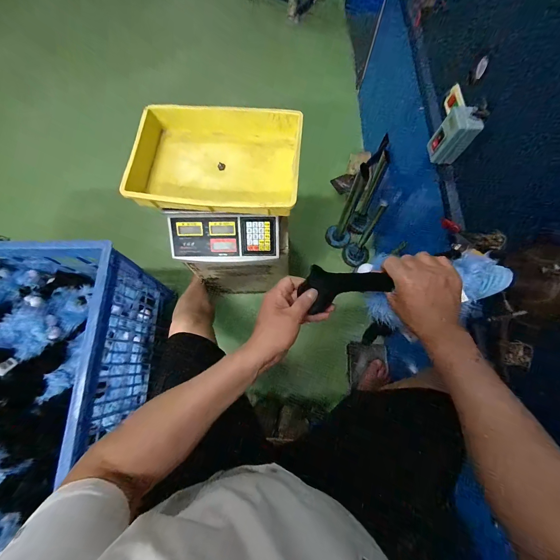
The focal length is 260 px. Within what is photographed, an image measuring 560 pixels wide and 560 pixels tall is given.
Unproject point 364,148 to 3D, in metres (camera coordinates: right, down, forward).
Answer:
(0.370, -0.575, 1.137)

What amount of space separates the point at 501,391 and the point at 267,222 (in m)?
0.494

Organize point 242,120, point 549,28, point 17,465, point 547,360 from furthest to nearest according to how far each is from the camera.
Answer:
point 17,465
point 242,120
point 549,28
point 547,360

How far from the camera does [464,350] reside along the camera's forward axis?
0.332 meters

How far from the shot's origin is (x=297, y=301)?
1.243ft

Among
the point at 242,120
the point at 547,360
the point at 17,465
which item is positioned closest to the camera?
the point at 547,360

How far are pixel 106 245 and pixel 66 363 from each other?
17.14 inches

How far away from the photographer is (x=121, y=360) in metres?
0.714

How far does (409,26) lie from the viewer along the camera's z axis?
2.720 ft

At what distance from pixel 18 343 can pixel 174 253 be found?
53.1 cm

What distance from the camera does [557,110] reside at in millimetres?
413

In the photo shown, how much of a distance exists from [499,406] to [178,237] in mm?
647

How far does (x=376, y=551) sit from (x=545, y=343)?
0.362m

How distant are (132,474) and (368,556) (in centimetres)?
26.3

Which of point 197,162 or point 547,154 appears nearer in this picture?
point 547,154

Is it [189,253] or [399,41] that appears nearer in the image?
[189,253]

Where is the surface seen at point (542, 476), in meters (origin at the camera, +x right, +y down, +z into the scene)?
(0.284, 0.213, 0.283)

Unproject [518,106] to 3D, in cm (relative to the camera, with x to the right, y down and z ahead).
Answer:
(43.0, -31.2, 47.0)

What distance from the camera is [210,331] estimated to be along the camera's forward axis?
650mm

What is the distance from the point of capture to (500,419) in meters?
0.312

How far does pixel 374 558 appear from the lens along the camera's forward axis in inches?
10.01

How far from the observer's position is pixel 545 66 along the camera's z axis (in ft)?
1.411

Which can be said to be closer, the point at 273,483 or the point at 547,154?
the point at 273,483
